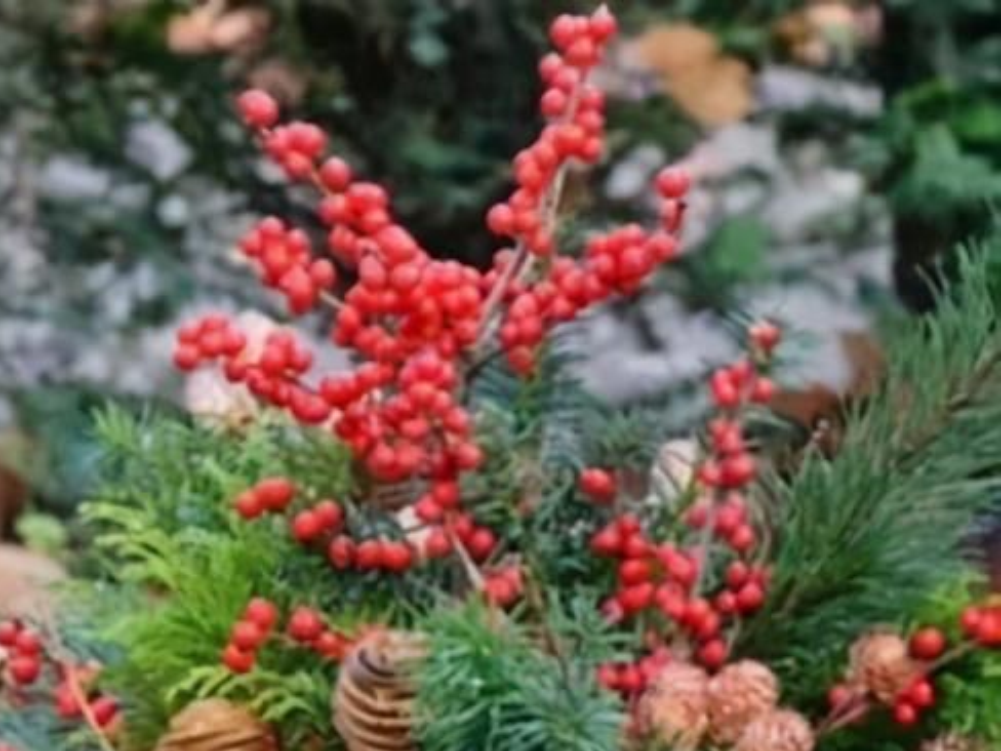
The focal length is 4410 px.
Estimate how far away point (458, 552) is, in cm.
173.1
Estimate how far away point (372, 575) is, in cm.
175.8
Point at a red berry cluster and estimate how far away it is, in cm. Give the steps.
Location: (702, 540)
Endpoints: (636, 692), (759, 323)
Size in the image = sqrt((759 - 636)**2 + (692 - 323)**2) = 389 px
Physical size ~ 15.4 cm
Depth = focal length * physical size / size in the image = 4410 * 15.4 / 389 = 174.6 cm
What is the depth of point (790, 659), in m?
1.752
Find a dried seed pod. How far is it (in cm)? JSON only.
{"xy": [380, 698], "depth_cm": 168.0}
